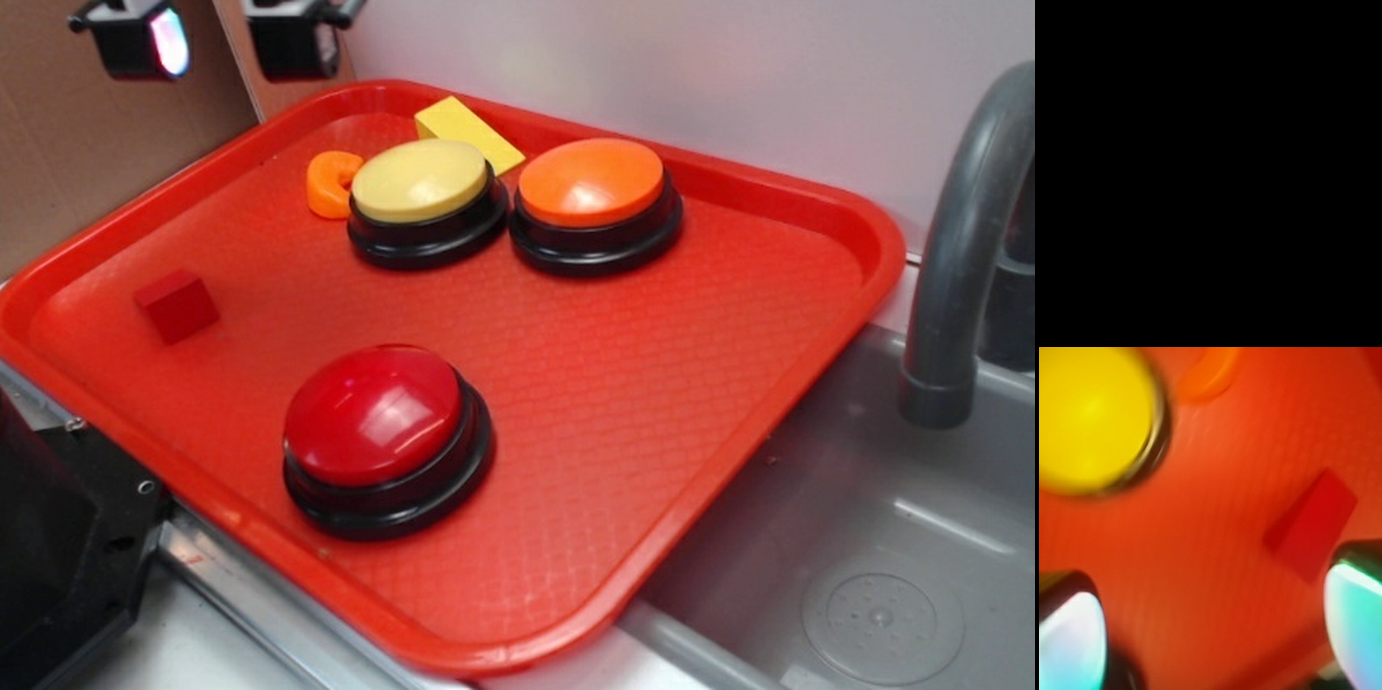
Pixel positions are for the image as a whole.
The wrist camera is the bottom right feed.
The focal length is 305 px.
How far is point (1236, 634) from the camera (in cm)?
19.0
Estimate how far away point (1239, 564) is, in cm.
18.8
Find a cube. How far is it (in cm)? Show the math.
Pixel: (1312, 522)
Edges: (1283, 563), (1345, 486)
Size in the image = √((1345 − 1283)² + (563 − 486)²) = 99 px
Real size ≈ 6.1 cm
Distance = focal length × real size ÷ size in the image = 305 × 6.1 ÷ 99 = 18.8 cm
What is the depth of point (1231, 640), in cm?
18.9
